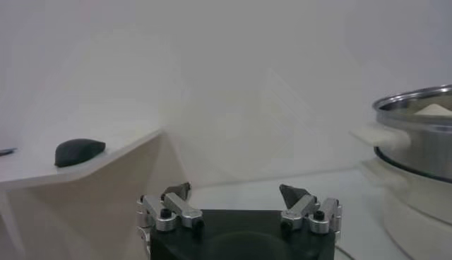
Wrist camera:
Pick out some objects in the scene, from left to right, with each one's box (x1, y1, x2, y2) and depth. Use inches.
white corner shelf: [0, 121, 160, 191], 19.8 in
dark green object: [0, 148, 17, 156], 29.6 in
dark green object: [54, 138, 105, 167], 16.3 in
white electric steamer pot: [352, 85, 452, 260], 10.9 in

